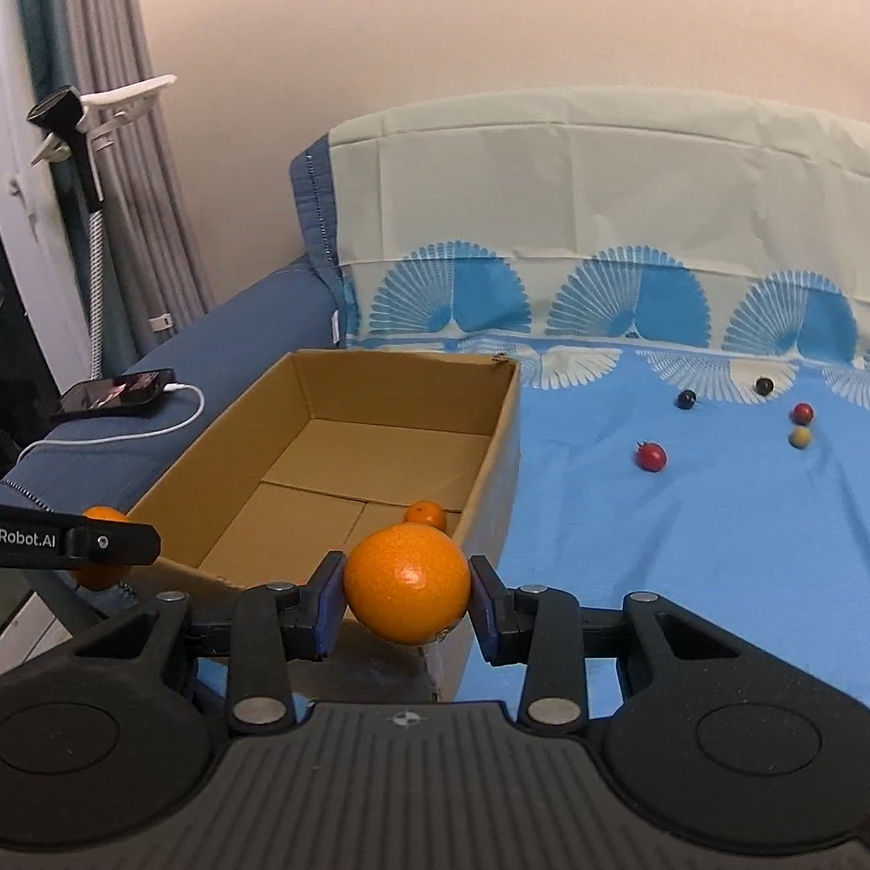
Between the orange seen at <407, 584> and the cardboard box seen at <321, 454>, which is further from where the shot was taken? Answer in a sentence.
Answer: It would be the cardboard box.
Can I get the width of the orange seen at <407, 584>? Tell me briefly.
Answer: Roughly 3.2 centimeters.
